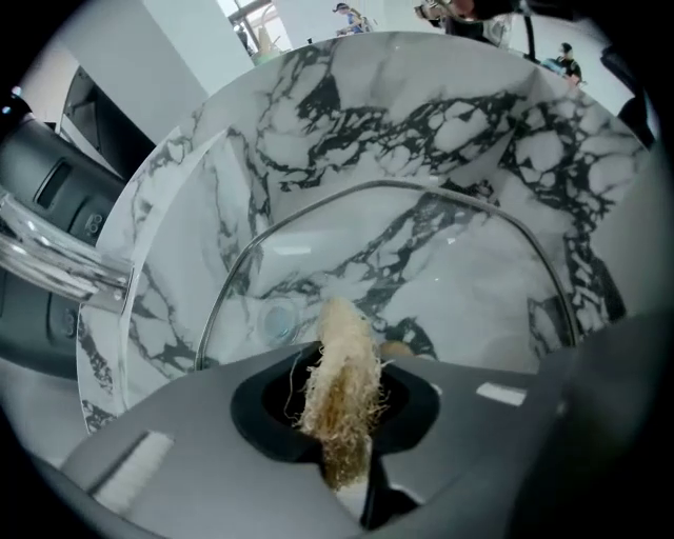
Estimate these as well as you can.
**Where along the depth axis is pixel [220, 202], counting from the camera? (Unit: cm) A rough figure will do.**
13 cm

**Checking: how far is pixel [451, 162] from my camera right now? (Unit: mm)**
148 mm

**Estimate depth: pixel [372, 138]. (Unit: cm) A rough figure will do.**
14 cm

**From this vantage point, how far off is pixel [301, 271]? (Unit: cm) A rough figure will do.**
18 cm

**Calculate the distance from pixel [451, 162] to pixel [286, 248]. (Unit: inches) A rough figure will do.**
9 in

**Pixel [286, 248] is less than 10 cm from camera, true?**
no

